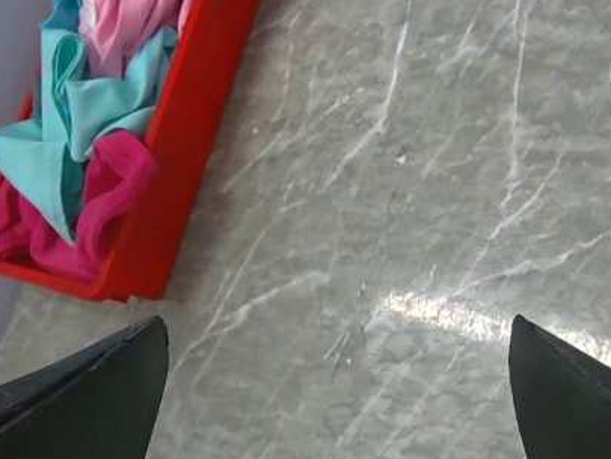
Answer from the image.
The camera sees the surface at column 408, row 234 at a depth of 17.0 inches.
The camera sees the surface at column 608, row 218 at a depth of 13.5 inches.
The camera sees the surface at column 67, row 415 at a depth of 4.0 inches.
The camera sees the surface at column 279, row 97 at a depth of 22.6 inches.
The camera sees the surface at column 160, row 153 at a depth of 21.6 inches.
